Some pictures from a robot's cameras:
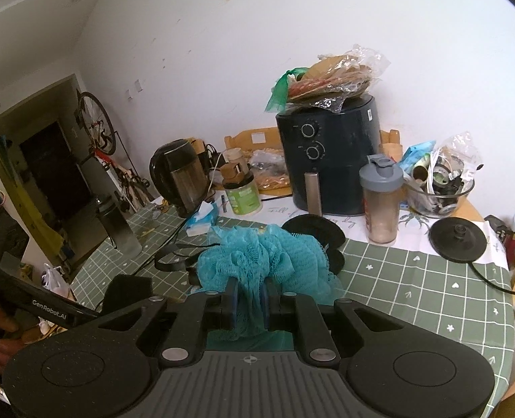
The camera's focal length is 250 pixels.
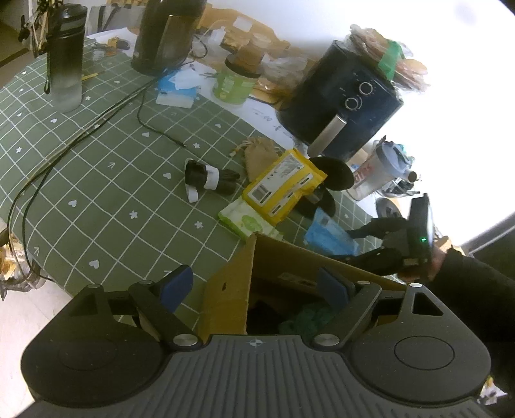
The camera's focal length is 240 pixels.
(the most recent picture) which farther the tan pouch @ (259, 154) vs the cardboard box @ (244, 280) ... the tan pouch
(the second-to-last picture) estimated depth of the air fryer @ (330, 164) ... 56 cm
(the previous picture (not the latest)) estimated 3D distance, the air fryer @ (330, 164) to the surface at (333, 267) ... 24 cm
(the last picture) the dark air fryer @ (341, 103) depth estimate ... 50 cm
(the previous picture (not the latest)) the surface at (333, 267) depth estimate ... 48 cm
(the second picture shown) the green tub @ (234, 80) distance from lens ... 51 cm
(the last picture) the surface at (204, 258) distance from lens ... 36 cm
